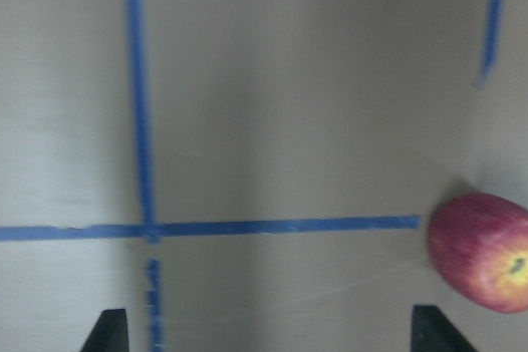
[request] Under 0.34 meters from my fingertips to the red apple?
[reply] Yes.
